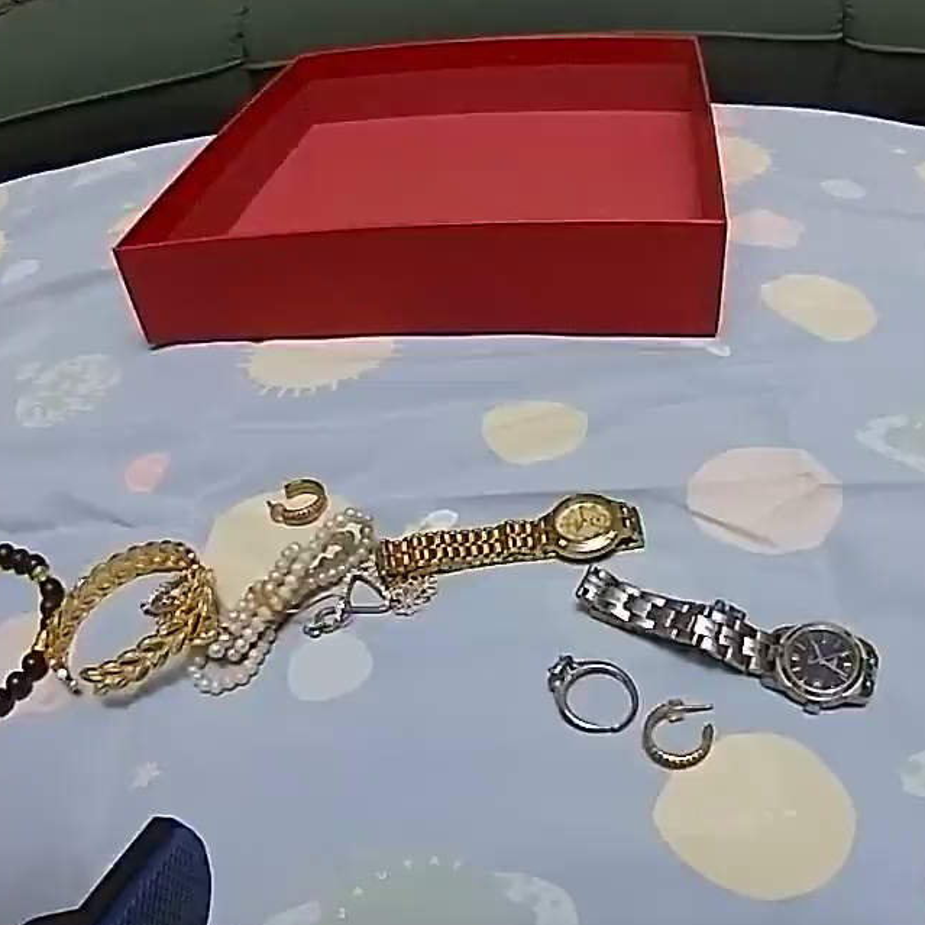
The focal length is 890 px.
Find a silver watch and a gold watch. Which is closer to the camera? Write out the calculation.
Silver watch: pixel (818, 663), depth ≈ 22.5 cm
Gold watch: pixel (592, 526), depth ≈ 26.1 cm
Comparison: 22.5 < 26.1
Closer to the camera: silver watch
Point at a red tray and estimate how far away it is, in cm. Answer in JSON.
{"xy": [439, 186], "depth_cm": 42.3}
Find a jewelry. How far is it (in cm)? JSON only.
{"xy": [13, 559], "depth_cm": 26.8}
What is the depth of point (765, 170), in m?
0.421
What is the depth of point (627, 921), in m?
0.187
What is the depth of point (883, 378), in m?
0.307
